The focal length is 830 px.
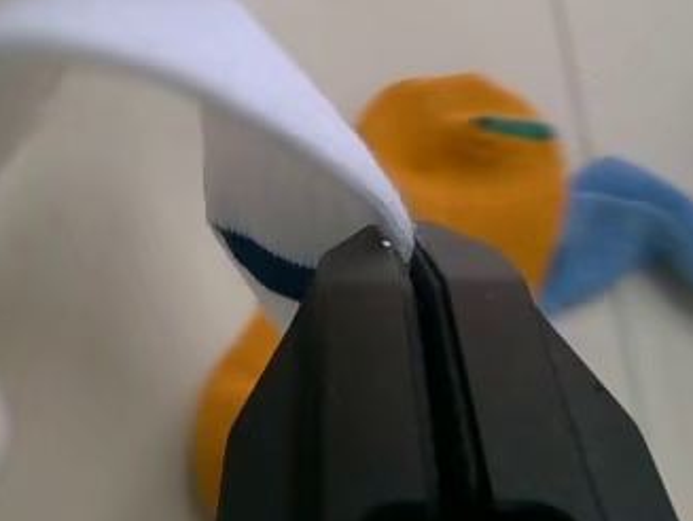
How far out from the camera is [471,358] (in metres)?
0.068

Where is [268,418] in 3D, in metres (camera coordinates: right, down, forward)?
(-0.006, 0.012, 0.067)

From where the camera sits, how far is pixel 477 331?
0.231 feet

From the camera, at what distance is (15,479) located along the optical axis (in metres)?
0.174

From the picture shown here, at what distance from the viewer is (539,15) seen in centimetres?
40.6

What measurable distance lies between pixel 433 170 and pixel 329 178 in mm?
175

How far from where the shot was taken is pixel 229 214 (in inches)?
4.36

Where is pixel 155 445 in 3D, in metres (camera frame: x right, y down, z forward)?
(-0.044, 0.042, 0.194)

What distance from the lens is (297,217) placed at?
0.099 metres

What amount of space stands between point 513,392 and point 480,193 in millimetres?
192

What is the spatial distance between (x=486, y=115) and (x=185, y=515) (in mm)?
158

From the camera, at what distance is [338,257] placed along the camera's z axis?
0.081 m

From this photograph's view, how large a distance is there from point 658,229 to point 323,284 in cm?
28.0

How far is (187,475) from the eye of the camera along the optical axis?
195mm

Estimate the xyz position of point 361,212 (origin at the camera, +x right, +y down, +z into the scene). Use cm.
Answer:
(0.2, -0.5, 9.0)

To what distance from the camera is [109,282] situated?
0.205 m
